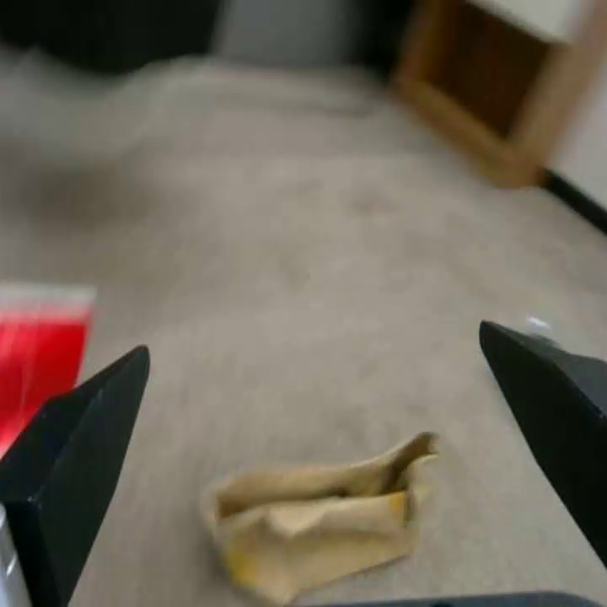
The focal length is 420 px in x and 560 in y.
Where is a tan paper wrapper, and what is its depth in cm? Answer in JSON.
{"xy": [318, 523], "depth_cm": 28.9}
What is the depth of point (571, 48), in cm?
106.6
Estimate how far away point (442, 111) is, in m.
1.231
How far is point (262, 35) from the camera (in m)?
1.020
